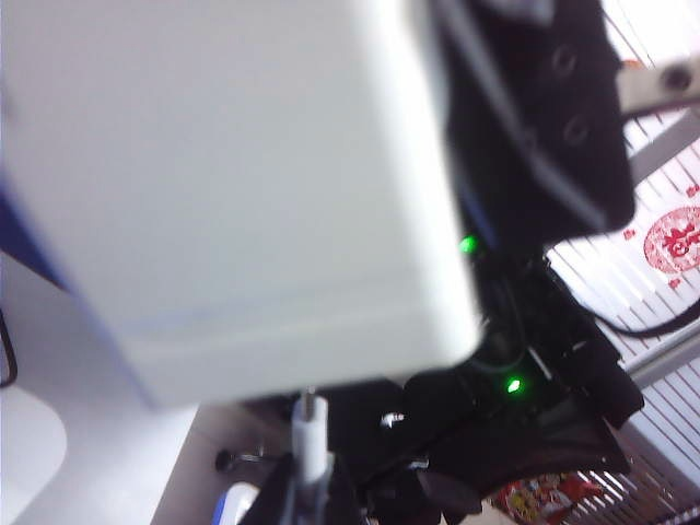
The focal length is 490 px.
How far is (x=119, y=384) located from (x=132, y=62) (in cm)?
62.8

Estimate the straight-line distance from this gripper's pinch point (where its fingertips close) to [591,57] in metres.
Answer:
0.10

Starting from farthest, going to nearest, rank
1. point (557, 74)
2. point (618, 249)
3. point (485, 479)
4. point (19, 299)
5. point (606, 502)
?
point (606, 502) > point (618, 249) > point (485, 479) > point (19, 299) > point (557, 74)

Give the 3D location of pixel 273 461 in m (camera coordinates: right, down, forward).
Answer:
(-0.280, 0.647, 1.635)

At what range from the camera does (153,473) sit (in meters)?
0.55

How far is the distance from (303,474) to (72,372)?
56.1 centimetres

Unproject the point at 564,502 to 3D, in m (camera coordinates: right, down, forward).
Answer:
(1.068, 1.242, 2.596)

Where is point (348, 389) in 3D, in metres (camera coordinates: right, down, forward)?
(-0.034, 0.383, 1.508)

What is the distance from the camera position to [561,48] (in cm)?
10.4

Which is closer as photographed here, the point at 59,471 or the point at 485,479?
the point at 59,471

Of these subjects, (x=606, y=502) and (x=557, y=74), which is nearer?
(x=557, y=74)

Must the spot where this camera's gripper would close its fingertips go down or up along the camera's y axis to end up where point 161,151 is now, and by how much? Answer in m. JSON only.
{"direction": "up", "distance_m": 0.049}

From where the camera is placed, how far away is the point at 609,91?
0.11m

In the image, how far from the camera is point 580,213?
4.40 inches

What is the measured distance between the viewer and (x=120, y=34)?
0.140 ft

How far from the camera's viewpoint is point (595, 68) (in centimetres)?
10.5

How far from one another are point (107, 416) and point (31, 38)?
60.0 centimetres

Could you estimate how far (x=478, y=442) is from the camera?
148.5 cm

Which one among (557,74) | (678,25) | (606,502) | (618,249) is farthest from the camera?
(606,502)

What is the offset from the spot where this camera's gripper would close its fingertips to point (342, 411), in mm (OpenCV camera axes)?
(-38, 386, 1328)

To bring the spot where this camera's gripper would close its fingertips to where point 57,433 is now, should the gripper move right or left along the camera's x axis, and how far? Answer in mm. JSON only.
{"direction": "left", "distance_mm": 268}

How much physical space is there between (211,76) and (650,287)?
2220 millimetres

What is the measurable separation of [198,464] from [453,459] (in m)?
0.73

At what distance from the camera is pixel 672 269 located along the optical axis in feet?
6.24

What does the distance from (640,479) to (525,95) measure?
2.77 m

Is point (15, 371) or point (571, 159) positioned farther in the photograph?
point (15, 371)

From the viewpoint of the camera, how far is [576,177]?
0.11 metres
